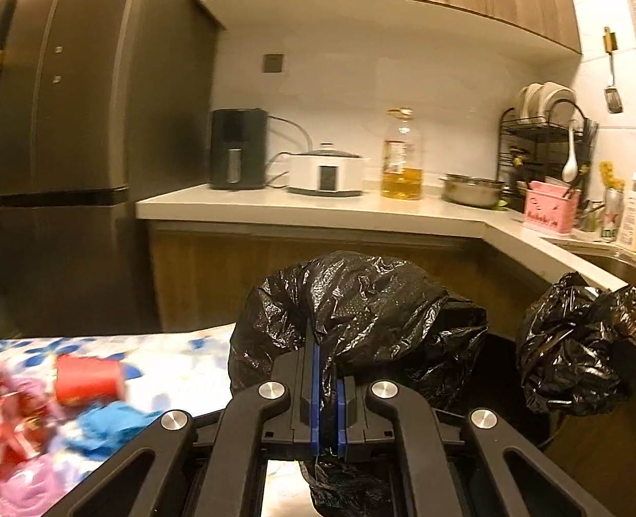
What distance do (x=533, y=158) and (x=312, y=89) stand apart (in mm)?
991

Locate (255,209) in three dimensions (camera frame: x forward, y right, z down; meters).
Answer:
(0.803, -0.162, -0.125)

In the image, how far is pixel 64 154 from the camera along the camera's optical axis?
2.109 feet

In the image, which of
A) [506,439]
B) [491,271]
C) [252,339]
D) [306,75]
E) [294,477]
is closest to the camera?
[506,439]

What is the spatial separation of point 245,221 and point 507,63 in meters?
1.383

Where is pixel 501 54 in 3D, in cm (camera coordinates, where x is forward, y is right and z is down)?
(107.4, 85.3, -95.1)

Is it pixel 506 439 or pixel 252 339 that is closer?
pixel 506 439

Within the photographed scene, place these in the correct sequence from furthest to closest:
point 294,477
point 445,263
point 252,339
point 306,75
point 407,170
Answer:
1. point 306,75
2. point 407,170
3. point 445,263
4. point 294,477
5. point 252,339

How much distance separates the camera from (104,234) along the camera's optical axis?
714 mm

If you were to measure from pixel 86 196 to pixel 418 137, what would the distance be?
1095 millimetres

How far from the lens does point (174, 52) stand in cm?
82.4

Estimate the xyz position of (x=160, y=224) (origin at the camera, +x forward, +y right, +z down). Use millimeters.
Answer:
(838, -454, -95)

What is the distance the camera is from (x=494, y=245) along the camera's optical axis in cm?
70.4

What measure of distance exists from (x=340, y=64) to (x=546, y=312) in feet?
4.337

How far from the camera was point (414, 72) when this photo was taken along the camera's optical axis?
116.1 centimetres

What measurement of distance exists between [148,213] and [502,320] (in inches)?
38.85

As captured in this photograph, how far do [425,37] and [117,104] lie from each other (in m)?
1.243

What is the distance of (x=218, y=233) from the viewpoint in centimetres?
84.0

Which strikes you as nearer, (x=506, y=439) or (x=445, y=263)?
(x=506, y=439)

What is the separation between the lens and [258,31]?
3.701 ft

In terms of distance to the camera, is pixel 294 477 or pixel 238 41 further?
pixel 238 41

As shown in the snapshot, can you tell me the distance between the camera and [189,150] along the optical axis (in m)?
1.111

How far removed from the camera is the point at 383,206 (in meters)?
0.880
